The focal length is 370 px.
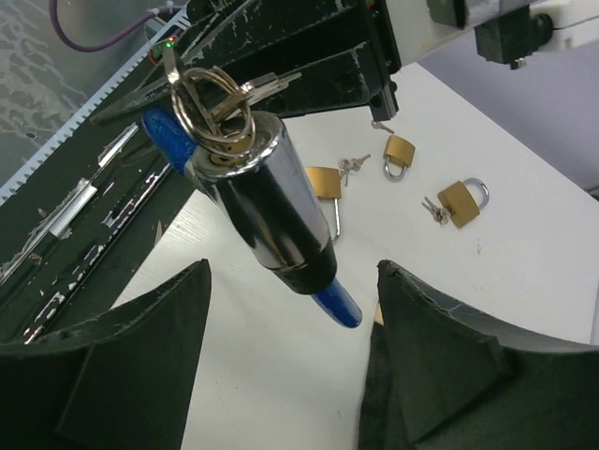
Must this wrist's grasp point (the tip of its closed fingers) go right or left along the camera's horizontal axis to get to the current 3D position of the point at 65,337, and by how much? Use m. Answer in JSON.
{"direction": "left", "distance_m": 0.046}

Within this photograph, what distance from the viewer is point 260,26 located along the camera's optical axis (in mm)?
143

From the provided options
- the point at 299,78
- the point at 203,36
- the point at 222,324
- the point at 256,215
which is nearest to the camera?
the point at 256,215

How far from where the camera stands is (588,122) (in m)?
0.67

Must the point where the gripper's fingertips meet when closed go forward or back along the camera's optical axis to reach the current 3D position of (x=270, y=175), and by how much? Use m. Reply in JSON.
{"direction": "back", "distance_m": 0.065}

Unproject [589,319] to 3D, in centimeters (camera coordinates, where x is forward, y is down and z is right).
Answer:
(64.9, 16.7, 52.0)

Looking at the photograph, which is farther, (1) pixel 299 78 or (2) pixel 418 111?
(2) pixel 418 111

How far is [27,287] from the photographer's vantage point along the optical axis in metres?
0.39

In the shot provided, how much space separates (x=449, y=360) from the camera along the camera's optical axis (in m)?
0.08

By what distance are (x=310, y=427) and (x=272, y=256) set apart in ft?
1.38

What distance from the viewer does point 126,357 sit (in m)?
0.07

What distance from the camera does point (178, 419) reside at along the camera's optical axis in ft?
0.34

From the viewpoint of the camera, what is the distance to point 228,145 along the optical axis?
0.08m

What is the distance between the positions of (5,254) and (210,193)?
41.9cm

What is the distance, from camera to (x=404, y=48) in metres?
0.15

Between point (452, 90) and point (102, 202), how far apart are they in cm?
62.8

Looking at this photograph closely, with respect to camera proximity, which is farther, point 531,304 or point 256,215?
point 531,304

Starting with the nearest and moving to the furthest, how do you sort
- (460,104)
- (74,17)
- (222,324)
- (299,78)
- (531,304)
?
(299,78), (222,324), (74,17), (531,304), (460,104)

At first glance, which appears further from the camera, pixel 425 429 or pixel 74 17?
pixel 74 17

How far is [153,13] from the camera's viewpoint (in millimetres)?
520

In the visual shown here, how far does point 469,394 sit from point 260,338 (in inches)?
16.14

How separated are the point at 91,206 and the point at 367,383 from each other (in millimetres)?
406

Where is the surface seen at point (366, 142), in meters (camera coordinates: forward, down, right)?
(0.590, -0.136, 0.108)

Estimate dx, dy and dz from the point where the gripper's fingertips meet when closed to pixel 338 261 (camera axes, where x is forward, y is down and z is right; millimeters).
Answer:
(370, 33, 57)

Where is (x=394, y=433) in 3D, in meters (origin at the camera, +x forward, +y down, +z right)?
(0.409, 0.234, 0.107)

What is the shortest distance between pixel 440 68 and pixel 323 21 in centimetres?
68.9

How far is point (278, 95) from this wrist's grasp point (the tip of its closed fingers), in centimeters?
7.5
